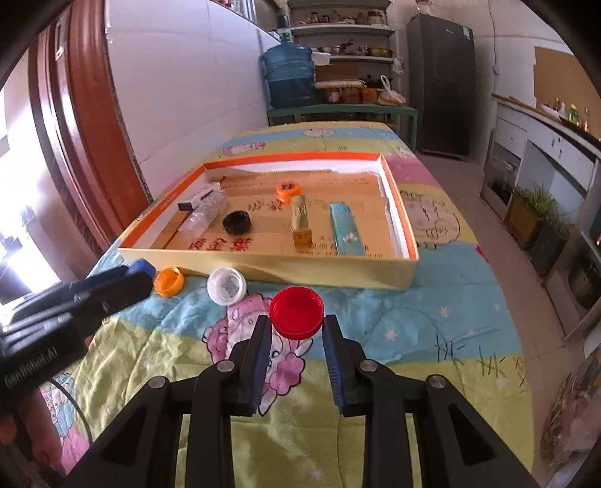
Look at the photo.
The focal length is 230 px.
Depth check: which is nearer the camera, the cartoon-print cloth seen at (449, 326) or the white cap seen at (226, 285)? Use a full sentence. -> Between the cartoon-print cloth seen at (449, 326) and the white cap seen at (226, 285), the lens is nearest to the cartoon-print cloth.
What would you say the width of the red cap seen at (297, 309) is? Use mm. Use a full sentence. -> A grasp on the red cap seen at (297, 309) requires a jaw opening of about 30 mm.
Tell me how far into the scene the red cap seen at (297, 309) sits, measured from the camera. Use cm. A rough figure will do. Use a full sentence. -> Seen from the camera, the red cap seen at (297, 309) lies at a depth of 13 cm.
